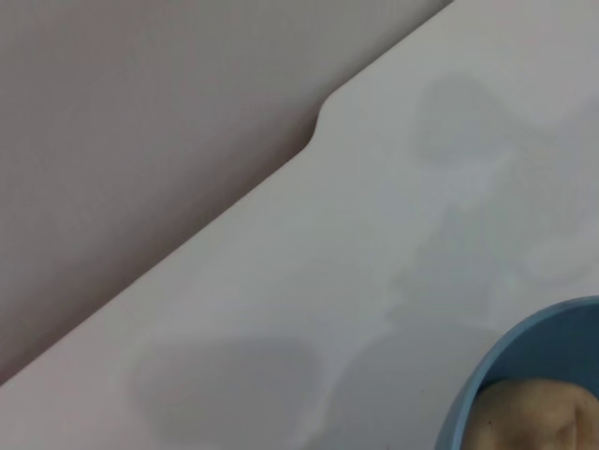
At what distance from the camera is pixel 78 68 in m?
0.28

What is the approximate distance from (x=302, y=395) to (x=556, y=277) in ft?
0.56

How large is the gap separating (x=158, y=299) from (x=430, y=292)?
16.6 centimetres

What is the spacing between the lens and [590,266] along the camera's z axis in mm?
351

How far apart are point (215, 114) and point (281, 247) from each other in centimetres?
9.8

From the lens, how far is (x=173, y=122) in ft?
1.15

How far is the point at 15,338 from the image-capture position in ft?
1.19

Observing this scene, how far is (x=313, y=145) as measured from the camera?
418 millimetres

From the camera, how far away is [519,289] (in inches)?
13.55

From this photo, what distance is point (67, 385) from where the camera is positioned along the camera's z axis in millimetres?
321

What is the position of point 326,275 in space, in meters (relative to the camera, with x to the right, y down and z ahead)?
(0.020, 0.030, 0.354)

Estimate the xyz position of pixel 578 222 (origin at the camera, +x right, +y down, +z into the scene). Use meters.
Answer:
(0.184, -0.003, 0.370)

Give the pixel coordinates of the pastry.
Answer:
(530, 416)

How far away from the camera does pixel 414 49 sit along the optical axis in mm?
474

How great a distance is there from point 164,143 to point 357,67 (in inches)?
7.56
